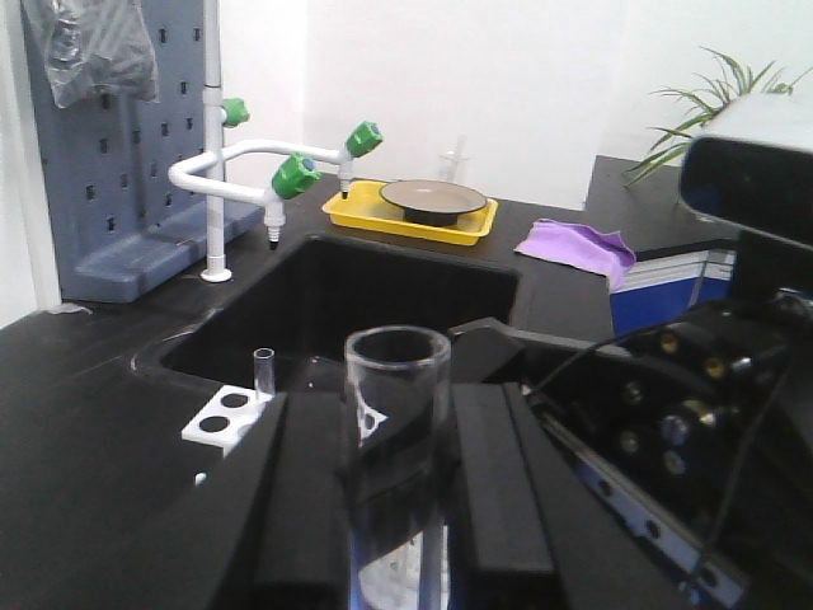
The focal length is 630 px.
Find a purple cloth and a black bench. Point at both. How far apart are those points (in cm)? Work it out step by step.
Purple cloth: pixel (574, 245), depth ≈ 121.0 cm
Black bench: pixel (76, 421), depth ≈ 63.2 cm
Offset in the image plane ≈ 69.7 cm
Depth offset = 121.0 − 63.2 = 57.8 cm
Total distance = √(offset in the image plane² + depth offset²) = √(69.7² + 57.8²) = 90.5 cm
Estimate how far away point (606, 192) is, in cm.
161.6
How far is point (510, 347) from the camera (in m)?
0.226
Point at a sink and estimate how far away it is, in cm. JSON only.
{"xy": [382, 292], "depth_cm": 115.5}
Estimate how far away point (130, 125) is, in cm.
89.7
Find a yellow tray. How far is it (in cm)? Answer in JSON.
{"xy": [407, 228], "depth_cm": 119.6}
